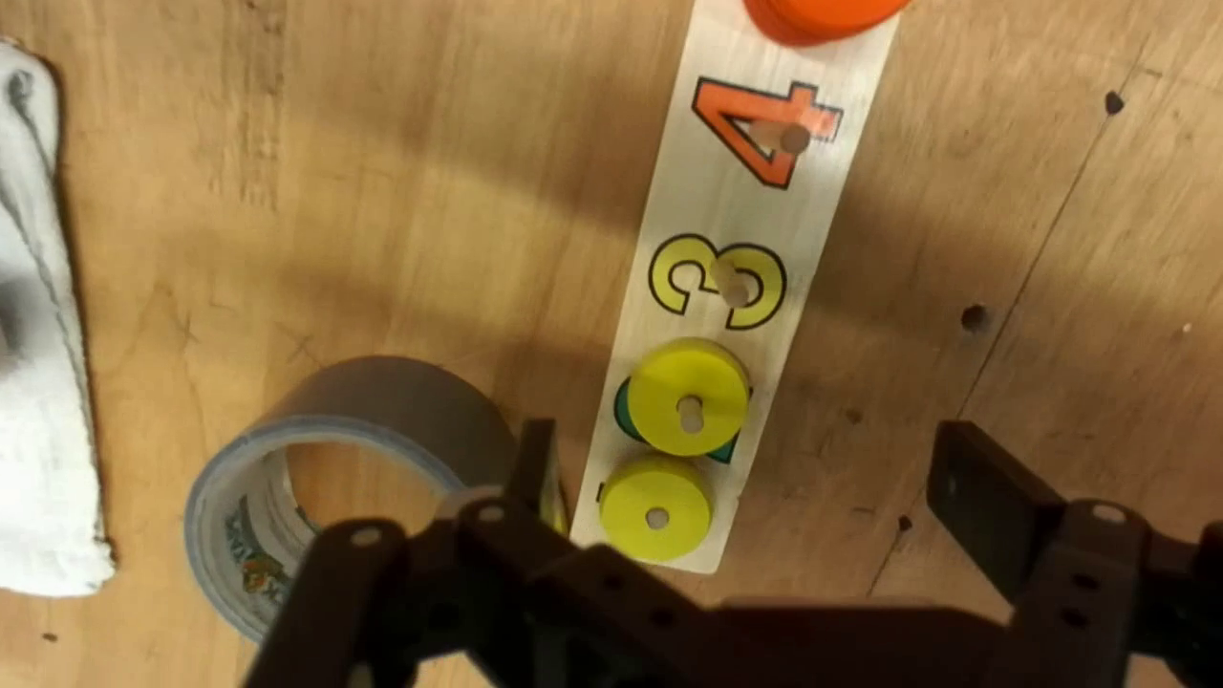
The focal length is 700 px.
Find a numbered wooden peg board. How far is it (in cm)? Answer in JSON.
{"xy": [737, 211], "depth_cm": 21.3}
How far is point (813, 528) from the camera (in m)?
0.250
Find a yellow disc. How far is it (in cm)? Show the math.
Pixel: (632, 522)
Edges: (603, 528), (707, 489)
Size in the image = √((707 - 603)² + (528 - 489)²) = 111 px
Physical size ≈ 3.7 cm
Depth = focal length × physical size / size in the image = 700 × 3.7 / 111 = 23.3 cm
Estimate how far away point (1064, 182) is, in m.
0.207
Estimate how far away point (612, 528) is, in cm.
23.3
